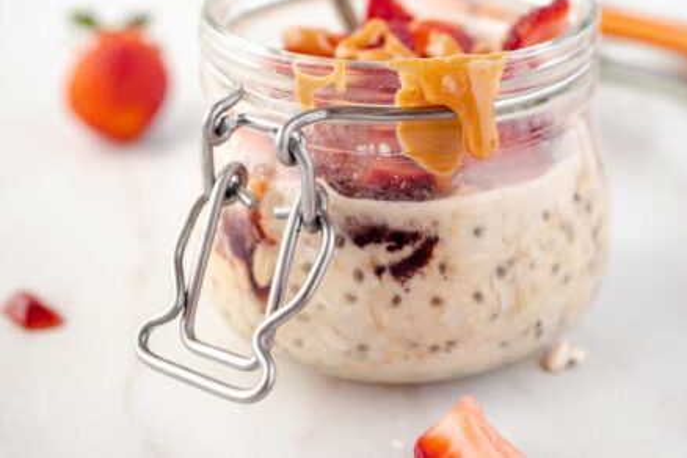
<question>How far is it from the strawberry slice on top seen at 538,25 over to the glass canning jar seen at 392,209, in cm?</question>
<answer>6.8 centimeters</answer>
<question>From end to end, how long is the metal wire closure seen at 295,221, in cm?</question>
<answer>11.8 centimeters</answer>
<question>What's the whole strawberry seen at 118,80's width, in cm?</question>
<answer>3.2 centimeters</answer>
